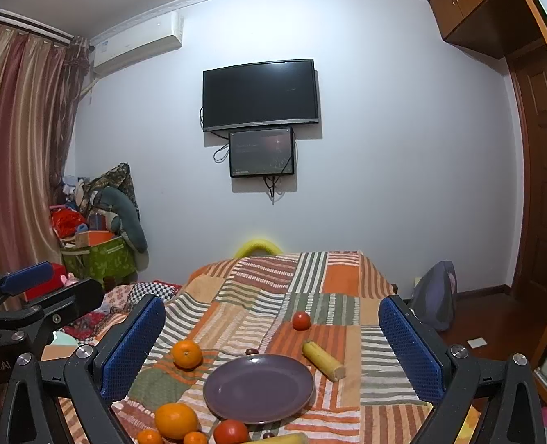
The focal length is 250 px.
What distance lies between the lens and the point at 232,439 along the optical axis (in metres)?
0.241

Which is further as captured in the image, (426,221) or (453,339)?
(426,221)

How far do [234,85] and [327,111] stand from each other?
2.011ft

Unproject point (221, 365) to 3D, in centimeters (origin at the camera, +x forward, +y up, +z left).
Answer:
(43.8, -28.5, 10.4)

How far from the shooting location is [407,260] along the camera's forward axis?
60.94 inches

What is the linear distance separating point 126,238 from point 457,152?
242.8cm

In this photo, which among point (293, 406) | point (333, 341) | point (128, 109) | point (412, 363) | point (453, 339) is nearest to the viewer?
point (412, 363)

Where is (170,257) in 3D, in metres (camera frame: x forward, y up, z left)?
(1.755, -0.260, 0.762)

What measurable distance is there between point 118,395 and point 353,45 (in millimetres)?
1883

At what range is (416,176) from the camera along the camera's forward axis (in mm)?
1447

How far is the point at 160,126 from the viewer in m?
1.597

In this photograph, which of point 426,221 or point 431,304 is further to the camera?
point 426,221

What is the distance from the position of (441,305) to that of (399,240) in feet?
1.696

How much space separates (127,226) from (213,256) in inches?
26.67

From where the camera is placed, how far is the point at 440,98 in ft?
4.329

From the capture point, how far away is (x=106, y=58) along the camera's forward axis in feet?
4.627

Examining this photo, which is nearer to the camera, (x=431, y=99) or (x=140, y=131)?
(x=431, y=99)

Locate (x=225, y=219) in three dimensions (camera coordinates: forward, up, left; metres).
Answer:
(1.654, 0.017, 0.315)

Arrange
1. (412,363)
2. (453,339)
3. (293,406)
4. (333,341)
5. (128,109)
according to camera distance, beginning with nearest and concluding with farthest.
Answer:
(412,363)
(293,406)
(333,341)
(453,339)
(128,109)

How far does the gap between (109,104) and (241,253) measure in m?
1.647

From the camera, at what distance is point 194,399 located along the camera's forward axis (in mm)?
344

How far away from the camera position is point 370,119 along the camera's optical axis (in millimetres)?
1425

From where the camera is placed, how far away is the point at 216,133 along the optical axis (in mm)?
1562
